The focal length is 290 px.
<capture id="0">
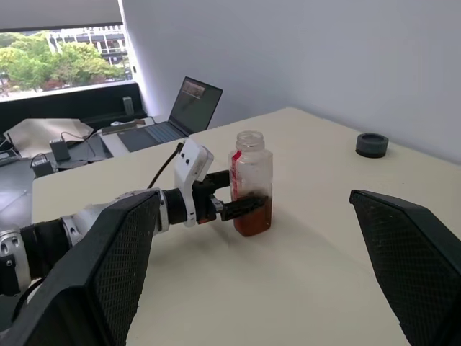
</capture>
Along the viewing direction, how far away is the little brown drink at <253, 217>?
about 16.2 in
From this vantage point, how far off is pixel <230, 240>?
about 16.8 in
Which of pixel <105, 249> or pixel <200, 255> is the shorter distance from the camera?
pixel <105, 249>
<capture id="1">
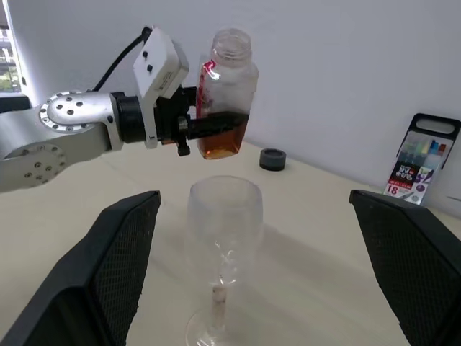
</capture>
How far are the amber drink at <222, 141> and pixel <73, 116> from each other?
about 6.1 in
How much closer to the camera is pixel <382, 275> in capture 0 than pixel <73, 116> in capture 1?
6.4 in
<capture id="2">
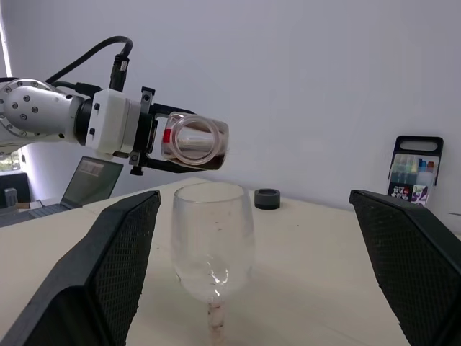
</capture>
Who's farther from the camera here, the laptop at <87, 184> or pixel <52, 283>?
the laptop at <87, 184>
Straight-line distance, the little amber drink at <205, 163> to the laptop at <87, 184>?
about 33.2 in
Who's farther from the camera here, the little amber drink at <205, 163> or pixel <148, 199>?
the little amber drink at <205, 163>
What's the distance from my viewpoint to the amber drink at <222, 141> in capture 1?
about 12.9 in
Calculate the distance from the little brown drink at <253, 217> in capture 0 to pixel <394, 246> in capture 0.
about 13.3 in
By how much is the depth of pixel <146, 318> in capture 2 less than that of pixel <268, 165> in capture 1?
13.9 in
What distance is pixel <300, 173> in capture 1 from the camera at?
about 26.5 in
